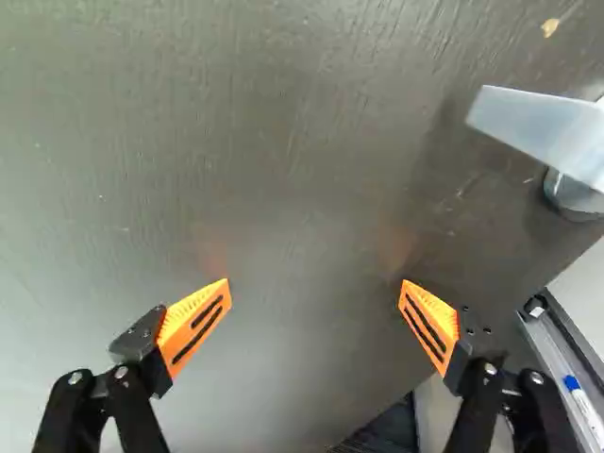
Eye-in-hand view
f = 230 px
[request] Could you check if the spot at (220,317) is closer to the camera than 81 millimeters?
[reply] No
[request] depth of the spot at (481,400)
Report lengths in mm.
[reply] 89 millimeters
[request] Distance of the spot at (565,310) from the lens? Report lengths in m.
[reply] 0.480 meters
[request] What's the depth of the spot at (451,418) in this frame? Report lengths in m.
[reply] 0.778 meters
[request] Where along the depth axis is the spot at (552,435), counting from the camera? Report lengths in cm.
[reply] 7.5 centimeters
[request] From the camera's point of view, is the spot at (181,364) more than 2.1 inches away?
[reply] Yes
